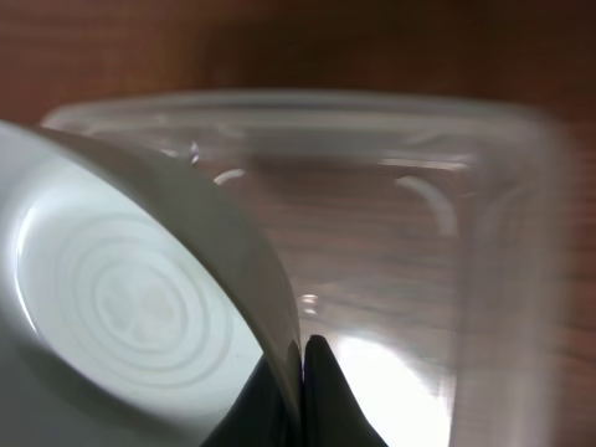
<question>closer to camera: the surface at [98, 246] or the surface at [210, 47]?
(a) the surface at [210, 47]
(b) the surface at [98, 246]</question>
<answer>b</answer>
<question>Estimate, in the real 3D scene, the distance from the surface at [585, 425] to the surface at [327, 164].
(a) 18.3 cm
(b) 8.5 cm</question>
<answer>a</answer>
<question>How far back from the lens is the surface at [327, 164]?
(a) 30.9 cm
(b) 22.0 cm</question>
<answer>b</answer>
<question>So how far is the surface at [210, 47] from the surface at [447, 316]?
(a) 19.9 cm
(b) 9.5 cm</question>
<answer>a</answer>
<question>I want to know how far the surface at [447, 316] is from the camera.
(a) 21.0 cm
(b) 45.2 cm</question>
<answer>a</answer>
<question>From the viewpoint of this shot, is the surface at [81, 82] under 50 cm away?
(a) No
(b) Yes</question>
<answer>b</answer>
